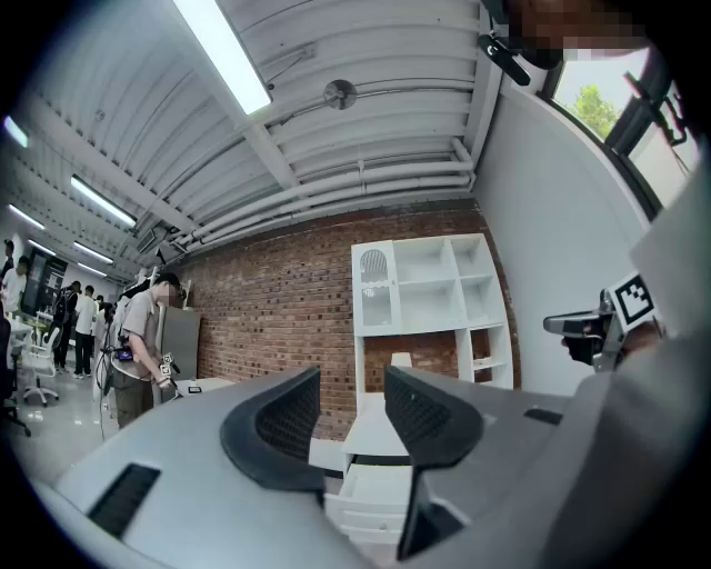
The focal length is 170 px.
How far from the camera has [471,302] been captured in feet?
3.724

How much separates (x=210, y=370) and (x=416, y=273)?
254.4cm

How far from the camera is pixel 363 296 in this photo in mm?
1098

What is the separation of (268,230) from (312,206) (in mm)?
723

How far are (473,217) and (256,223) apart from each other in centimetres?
242.4

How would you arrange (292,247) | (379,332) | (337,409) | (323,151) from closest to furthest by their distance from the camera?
(379,332)
(337,409)
(323,151)
(292,247)

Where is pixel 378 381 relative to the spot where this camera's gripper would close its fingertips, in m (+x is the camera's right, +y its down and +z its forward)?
(0.179, 0.719, 1.083)

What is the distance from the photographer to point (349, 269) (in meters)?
1.540

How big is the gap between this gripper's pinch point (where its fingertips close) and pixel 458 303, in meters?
1.121

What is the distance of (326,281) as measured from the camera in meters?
1.554

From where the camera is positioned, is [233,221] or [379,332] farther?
[233,221]

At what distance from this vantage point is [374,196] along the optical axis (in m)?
1.555

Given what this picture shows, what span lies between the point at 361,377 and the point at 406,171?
163.2cm

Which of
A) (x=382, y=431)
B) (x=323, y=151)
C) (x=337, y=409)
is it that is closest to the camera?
(x=382, y=431)

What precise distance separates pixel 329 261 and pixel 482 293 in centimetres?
135.3

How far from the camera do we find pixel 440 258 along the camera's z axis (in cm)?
127.6

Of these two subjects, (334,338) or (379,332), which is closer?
(379,332)

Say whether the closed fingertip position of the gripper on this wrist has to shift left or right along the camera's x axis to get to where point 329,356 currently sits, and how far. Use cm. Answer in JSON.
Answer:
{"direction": "left", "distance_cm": 21.6}

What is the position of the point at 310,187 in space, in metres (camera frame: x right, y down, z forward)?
(-0.395, -0.864, 1.377)

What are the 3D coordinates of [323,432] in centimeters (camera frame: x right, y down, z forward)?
(-25.8, 128.0, 113.8)

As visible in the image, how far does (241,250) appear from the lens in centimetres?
197.8

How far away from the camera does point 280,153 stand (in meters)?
1.341

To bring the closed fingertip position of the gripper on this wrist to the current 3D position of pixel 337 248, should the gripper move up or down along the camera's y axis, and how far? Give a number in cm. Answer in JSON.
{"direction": "up", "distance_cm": 39.5}

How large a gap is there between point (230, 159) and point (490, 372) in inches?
121.07

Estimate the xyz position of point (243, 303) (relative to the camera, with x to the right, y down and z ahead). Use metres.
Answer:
(-1.250, 0.241, 1.702)

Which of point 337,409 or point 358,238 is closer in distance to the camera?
point 337,409

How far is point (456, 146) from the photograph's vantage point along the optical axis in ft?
3.919
